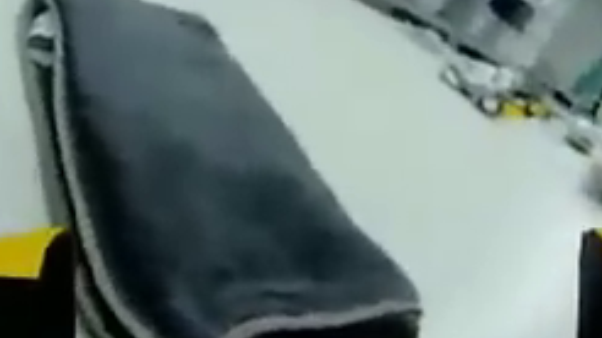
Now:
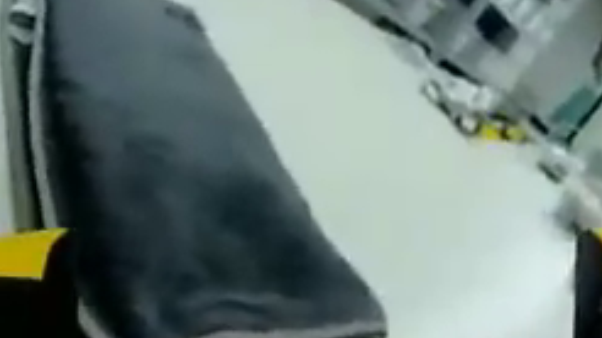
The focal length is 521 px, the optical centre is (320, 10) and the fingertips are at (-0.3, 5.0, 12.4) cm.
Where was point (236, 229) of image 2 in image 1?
[263, 222]
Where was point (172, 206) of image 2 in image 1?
[199, 205]
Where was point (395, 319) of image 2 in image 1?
[428, 297]
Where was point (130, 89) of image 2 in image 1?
[150, 99]
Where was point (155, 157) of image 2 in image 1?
[179, 161]
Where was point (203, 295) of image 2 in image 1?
[237, 287]
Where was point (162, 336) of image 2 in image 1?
[201, 328]
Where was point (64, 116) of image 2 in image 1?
[89, 129]
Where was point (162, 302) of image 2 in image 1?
[199, 295]
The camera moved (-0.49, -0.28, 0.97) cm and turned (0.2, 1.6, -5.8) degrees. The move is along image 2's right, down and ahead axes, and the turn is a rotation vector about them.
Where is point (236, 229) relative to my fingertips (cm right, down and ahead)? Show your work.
Match in image 1: (263, 222)
Lens distortion: too large to triangulate
Estimated depth ≈ 24.0 cm
Right of the camera ≈ -4.2 cm
Down from the camera ≈ 10.9 cm
From the fingertips = (right, down, depth) - fingertips = (-4.2, 10.9, 24.0) - (-0.3, 5.0, 12.4) = (-3.9, 5.9, 11.6) cm
Would closing now pinch that exact spot? no
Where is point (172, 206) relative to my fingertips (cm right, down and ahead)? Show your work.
Match in image 1: (199, 205)
Lens distortion: too large to triangulate
Estimated depth ≈ 22.6 cm
Right of the camera ≈ -7.0 cm
Down from the camera ≈ 9.3 cm
From the fingertips = (right, down, depth) - fingertips = (-7.0, 9.3, 22.6) - (-0.3, 5.0, 12.4) = (-6.7, 4.3, 10.2) cm
Would closing now pinch that exact spot? no
